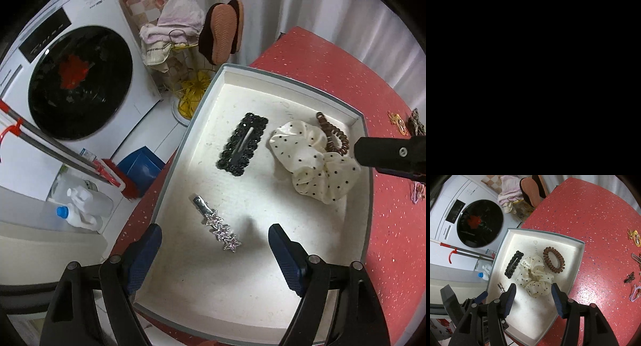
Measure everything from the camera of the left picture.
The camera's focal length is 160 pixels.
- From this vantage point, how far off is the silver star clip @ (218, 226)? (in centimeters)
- That's 15 centimeters.
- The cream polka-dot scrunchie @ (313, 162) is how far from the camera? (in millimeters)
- 127 millimeters from the camera.
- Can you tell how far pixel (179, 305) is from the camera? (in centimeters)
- 13 centimeters.
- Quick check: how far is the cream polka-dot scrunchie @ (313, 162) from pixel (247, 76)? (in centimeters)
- Roughly 14 centimeters in a straight line.
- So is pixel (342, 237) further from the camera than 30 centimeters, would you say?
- no
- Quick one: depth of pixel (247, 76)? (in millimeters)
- 183 millimeters.
